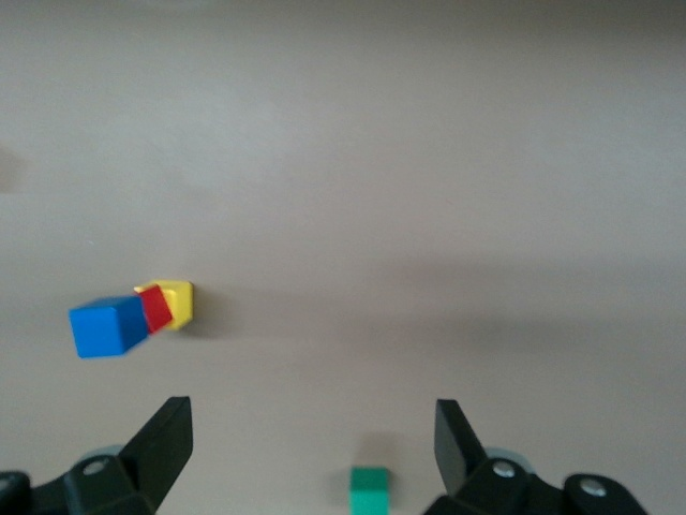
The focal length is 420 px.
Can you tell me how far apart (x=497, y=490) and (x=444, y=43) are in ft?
1.635

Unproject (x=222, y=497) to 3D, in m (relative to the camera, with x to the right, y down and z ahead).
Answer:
(-0.179, 0.345, 0.596)

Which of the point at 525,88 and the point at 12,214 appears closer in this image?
the point at 525,88

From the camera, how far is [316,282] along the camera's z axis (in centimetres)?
53.6

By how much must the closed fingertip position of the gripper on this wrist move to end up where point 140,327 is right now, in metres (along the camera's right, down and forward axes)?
(-0.205, 0.013, 0.271)

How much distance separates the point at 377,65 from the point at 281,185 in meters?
0.183

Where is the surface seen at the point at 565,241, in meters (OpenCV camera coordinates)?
(0.273, -0.021, 0.513)

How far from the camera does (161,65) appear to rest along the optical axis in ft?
1.647

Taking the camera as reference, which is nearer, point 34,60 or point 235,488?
point 34,60

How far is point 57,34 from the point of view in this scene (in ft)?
1.650

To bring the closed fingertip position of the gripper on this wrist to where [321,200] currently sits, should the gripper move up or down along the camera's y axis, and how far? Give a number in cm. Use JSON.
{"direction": "up", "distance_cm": 13.3}

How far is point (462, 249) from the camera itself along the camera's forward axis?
52.1 cm

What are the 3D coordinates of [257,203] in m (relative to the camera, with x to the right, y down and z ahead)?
(-0.111, -0.070, 0.523)

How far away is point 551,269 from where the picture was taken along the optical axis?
0.520 meters

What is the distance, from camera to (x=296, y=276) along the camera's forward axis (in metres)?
0.536

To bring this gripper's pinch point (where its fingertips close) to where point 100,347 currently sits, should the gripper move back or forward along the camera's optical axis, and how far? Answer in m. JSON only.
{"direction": "forward", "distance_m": 0.238}

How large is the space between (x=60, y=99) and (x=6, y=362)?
0.371 m

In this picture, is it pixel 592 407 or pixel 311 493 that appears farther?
pixel 311 493

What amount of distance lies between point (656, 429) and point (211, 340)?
60.5cm

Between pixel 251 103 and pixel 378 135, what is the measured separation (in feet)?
0.525

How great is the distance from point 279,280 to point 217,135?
0.196m

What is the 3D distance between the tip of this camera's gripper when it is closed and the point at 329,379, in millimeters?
407

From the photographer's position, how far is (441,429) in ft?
0.471

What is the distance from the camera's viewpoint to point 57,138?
0.523 metres

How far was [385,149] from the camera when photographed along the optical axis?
0.505 metres
